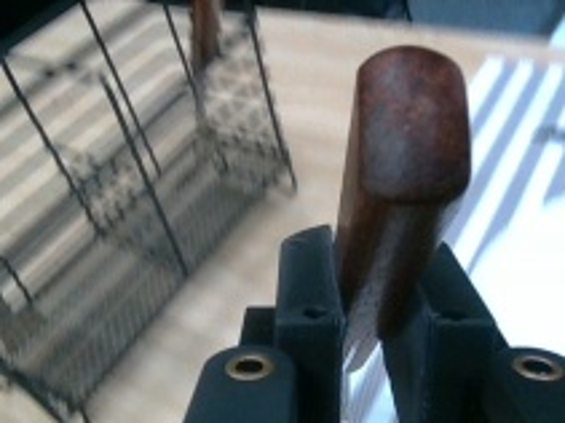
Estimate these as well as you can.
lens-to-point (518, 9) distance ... 179.5 centimeters
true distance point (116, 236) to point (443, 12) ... 171.8 centimeters
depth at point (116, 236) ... 39.9 centimeters
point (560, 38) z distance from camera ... 156.0 centimeters
